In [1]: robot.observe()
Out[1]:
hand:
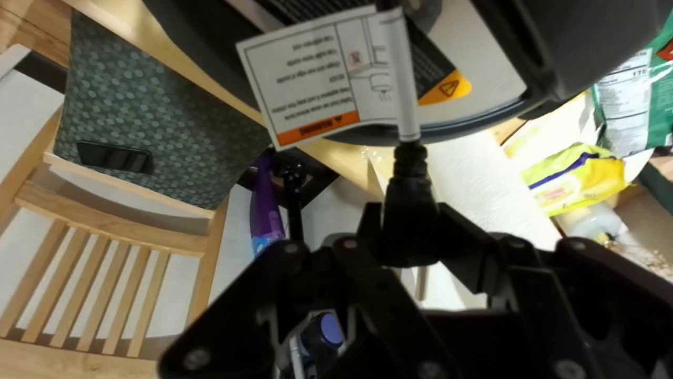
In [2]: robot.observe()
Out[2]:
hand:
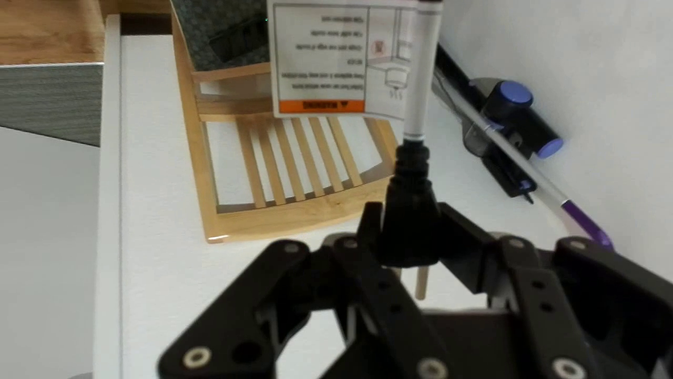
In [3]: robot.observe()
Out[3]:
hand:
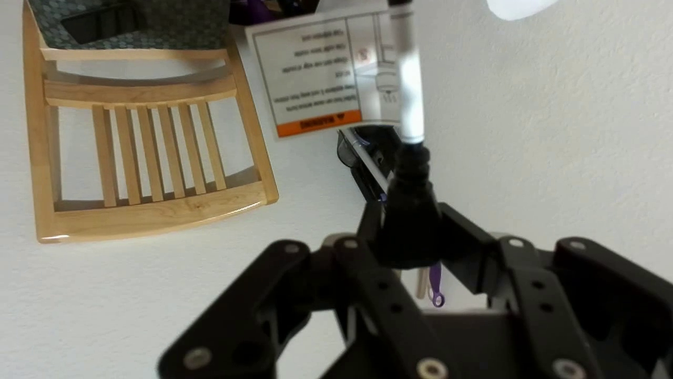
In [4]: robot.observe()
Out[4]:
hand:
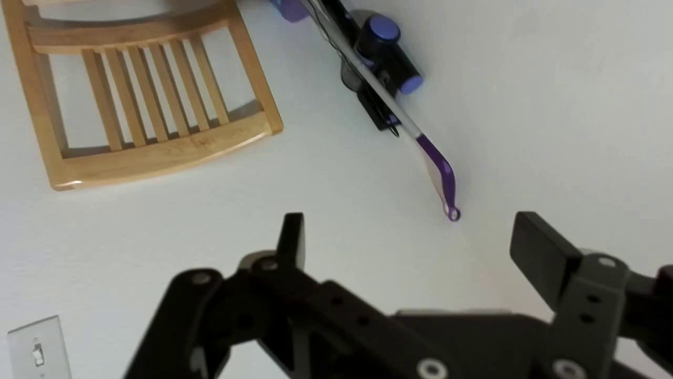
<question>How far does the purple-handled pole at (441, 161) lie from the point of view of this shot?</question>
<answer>36.1 inches</answer>
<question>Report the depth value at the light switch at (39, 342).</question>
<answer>24.6 inches</answer>
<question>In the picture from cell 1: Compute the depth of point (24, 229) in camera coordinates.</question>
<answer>32.1 inches</answer>
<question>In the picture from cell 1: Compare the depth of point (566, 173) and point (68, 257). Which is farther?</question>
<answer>point (68, 257)</answer>
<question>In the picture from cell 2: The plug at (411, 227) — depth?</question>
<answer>5.8 inches</answer>
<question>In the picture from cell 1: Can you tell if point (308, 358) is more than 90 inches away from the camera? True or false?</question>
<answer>false</answer>
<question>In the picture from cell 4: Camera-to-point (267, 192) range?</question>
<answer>34.6 inches</answer>
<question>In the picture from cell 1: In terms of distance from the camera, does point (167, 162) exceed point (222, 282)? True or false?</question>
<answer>false</answer>
